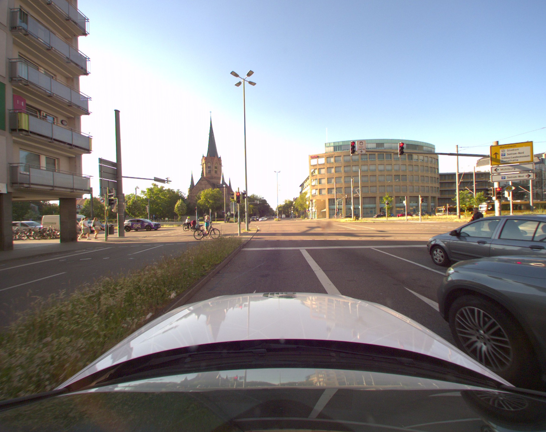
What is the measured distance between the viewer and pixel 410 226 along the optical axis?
2006 centimetres

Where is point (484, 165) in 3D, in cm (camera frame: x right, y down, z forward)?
(1459, -343, 1433)

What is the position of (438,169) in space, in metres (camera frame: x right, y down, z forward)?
(60.80, -16.63, 76.94)

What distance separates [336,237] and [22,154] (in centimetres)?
1948

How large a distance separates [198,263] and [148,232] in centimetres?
2272

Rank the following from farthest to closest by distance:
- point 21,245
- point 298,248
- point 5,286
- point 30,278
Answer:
point 21,245, point 298,248, point 30,278, point 5,286

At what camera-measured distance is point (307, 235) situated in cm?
1399

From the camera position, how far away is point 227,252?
7.23 m

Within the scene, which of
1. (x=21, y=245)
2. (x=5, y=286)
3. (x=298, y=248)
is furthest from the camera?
(x=21, y=245)

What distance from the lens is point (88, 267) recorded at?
677 centimetres

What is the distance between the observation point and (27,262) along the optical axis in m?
8.46

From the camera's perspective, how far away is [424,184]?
232ft

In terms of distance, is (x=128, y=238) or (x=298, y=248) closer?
(x=298, y=248)

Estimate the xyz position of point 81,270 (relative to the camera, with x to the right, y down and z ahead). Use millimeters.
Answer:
(-6165, 1729, 6459)

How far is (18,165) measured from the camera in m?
11.7

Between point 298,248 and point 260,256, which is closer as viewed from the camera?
point 260,256

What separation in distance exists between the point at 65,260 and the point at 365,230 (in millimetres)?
18295

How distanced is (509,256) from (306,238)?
33.5 feet

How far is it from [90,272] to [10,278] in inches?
88.5

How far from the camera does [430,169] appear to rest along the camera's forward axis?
237 feet

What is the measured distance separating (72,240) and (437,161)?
100126 millimetres

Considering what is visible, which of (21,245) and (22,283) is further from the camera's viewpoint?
(21,245)

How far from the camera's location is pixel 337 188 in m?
68.8
